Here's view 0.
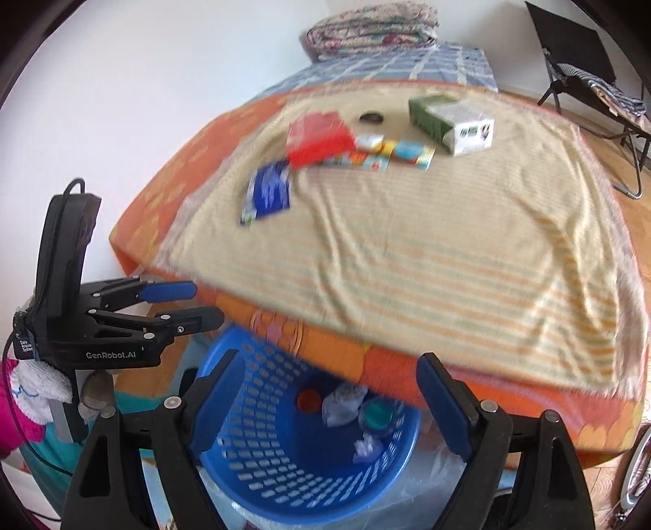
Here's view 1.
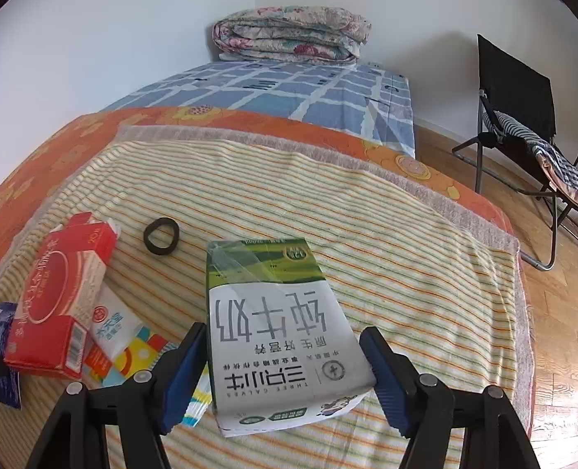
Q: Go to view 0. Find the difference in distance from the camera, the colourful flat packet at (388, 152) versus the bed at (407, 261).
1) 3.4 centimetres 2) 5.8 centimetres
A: 2
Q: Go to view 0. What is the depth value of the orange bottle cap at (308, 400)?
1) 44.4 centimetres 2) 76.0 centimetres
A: 1
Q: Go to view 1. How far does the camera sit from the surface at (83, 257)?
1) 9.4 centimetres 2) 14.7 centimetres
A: 2
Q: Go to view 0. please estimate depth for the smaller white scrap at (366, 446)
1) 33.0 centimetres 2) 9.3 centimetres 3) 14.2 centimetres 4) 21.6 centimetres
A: 1
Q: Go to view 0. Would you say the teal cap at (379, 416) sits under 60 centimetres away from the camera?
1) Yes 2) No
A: 1
